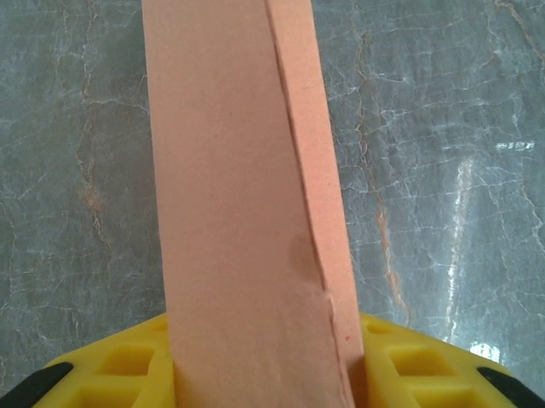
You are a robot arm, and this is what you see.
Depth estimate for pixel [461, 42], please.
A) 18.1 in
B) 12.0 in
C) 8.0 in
C

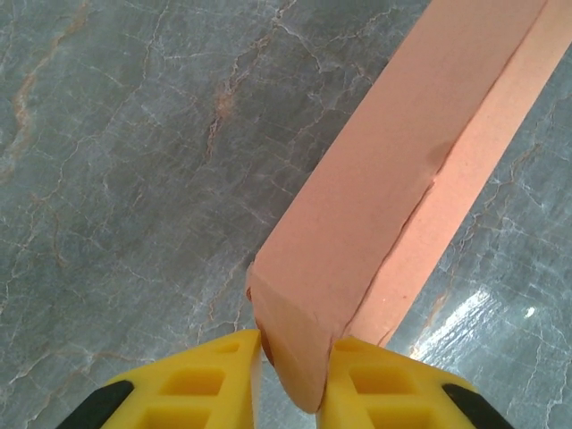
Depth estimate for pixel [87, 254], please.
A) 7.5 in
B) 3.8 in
A

